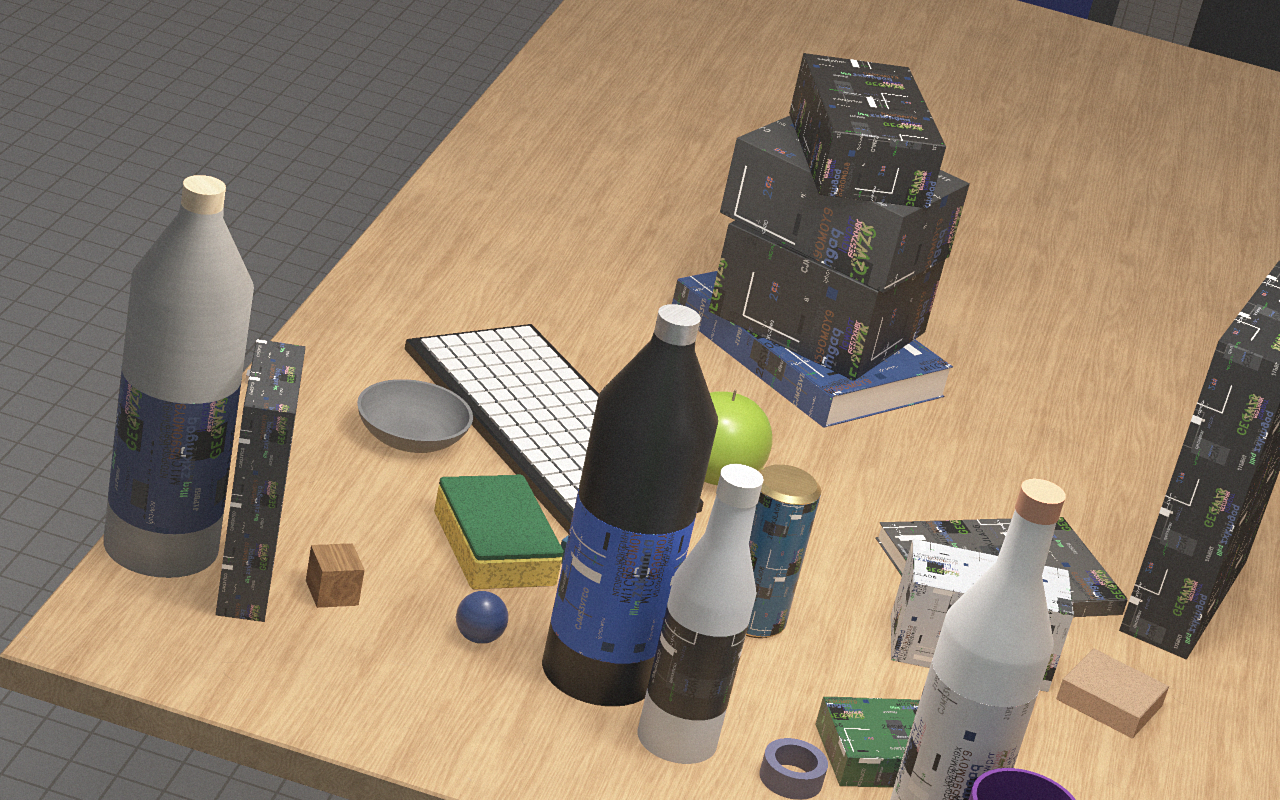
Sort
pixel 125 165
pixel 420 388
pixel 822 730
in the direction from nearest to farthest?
pixel 822 730 → pixel 420 388 → pixel 125 165

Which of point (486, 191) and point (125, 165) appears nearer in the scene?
point (486, 191)

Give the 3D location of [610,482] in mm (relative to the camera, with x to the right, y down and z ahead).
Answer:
(-21, 59, 1883)

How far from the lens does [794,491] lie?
2026 mm

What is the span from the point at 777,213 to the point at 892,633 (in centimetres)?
46.1

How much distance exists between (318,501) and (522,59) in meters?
0.975

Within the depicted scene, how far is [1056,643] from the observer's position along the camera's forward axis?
6.805ft

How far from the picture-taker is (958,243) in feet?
9.131

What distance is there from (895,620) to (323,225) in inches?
75.49

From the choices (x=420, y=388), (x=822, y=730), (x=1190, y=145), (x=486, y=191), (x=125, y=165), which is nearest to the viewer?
(x=822, y=730)

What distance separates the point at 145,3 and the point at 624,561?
2.758 metres

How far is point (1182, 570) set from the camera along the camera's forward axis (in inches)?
84.50

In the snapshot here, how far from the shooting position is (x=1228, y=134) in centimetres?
319.3

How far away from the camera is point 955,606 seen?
1.814 m

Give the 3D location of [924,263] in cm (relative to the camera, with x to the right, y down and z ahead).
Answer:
(25.8, -12.4, 240.8)

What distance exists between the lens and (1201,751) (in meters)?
2.068

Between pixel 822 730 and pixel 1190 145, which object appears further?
pixel 1190 145

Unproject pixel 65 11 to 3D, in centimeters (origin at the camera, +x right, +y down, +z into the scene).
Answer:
(-93.8, -63.5, 433.5)

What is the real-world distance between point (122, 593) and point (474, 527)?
0.918 feet

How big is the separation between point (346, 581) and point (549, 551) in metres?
0.167

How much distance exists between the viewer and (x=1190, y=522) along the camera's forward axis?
6.978 feet

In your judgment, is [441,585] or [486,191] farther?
[486,191]

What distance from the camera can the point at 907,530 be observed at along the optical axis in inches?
88.05
